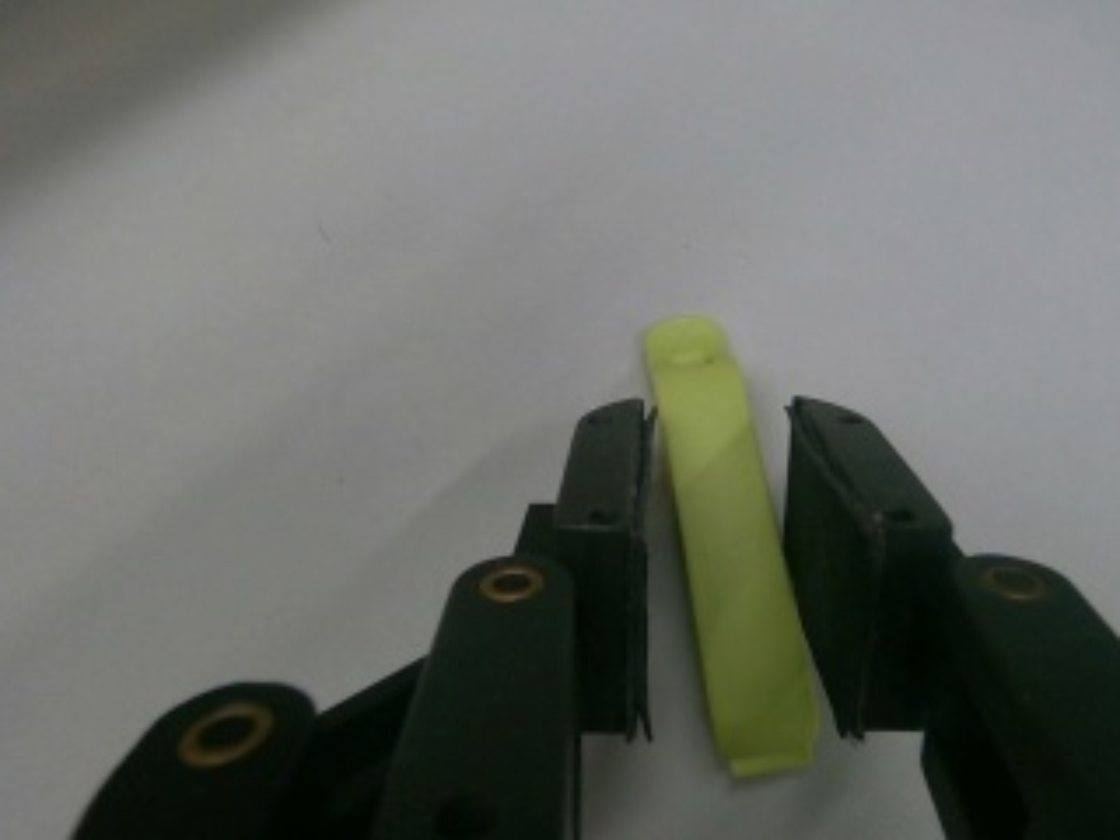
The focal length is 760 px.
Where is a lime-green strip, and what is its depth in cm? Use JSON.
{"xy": [750, 638], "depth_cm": 8.5}
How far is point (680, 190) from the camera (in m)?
0.136
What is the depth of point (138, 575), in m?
0.106
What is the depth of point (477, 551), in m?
0.108
